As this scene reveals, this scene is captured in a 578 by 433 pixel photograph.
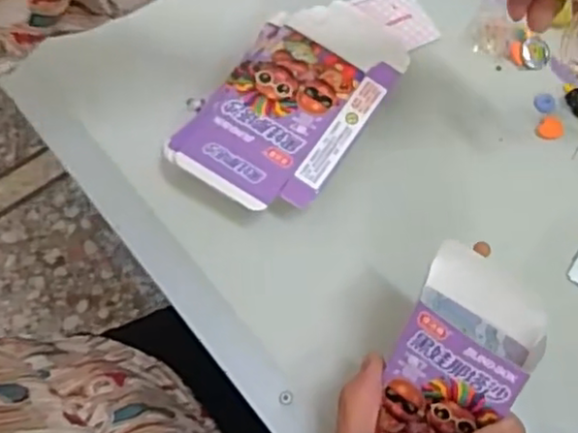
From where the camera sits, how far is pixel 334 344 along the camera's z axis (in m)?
0.405

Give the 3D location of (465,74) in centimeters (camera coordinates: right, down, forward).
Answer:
(13.3, -10.8, 47.9)

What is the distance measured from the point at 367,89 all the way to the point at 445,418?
8.49 inches

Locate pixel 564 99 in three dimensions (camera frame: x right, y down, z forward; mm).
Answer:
(206, -88, 460)

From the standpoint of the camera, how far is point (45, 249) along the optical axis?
115.7 centimetres

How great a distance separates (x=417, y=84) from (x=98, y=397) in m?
0.295

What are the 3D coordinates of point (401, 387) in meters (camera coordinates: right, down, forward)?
(0.060, 0.090, 0.344)

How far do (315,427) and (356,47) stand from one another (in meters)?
0.245

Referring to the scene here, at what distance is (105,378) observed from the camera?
444 mm

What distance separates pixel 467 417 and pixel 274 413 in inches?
4.58

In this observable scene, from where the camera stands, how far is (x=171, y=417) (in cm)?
45.3

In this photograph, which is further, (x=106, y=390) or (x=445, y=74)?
(x=445, y=74)

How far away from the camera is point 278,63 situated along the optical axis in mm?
440

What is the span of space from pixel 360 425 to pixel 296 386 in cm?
6.8

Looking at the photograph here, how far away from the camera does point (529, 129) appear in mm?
454

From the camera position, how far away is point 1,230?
117.6cm

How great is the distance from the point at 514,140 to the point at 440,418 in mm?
214

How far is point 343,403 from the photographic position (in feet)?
1.130

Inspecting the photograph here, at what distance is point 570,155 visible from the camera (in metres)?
0.441
